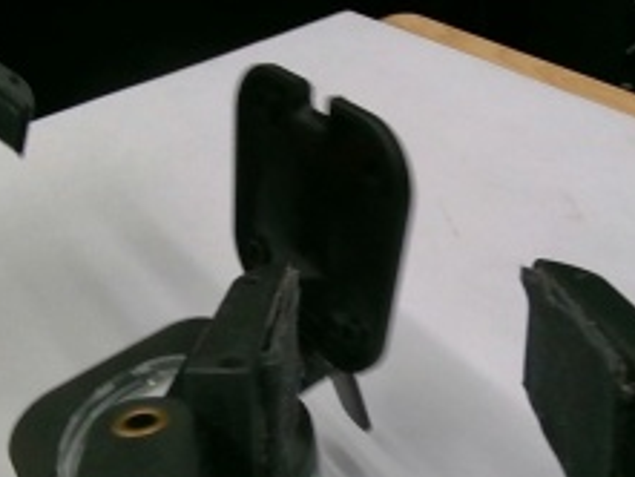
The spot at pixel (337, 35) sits 23.2 inches from the camera.
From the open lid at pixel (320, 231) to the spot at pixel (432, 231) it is 8.0 inches.
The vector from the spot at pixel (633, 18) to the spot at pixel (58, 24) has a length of 56.4 inches.
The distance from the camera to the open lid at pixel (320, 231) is 6.5 inches.
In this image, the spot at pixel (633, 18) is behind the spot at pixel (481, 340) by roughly 52.4 inches.
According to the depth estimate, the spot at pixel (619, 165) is 15.2 inches from the camera.
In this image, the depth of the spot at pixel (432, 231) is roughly 14.1 inches.
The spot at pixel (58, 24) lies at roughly 34.4 inches from the camera.
